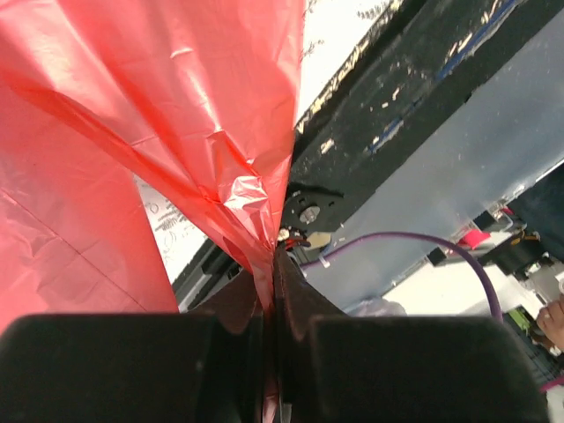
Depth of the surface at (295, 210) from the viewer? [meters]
0.29 meters, roughly.
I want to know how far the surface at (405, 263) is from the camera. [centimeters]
Looks like 65 centimeters.
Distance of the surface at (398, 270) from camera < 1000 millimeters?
yes
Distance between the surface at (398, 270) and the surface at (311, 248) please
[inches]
It's about 14 inches.
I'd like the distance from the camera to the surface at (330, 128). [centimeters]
Roughly 24 centimeters.
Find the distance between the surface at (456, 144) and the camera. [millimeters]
Close to 339 millimeters.
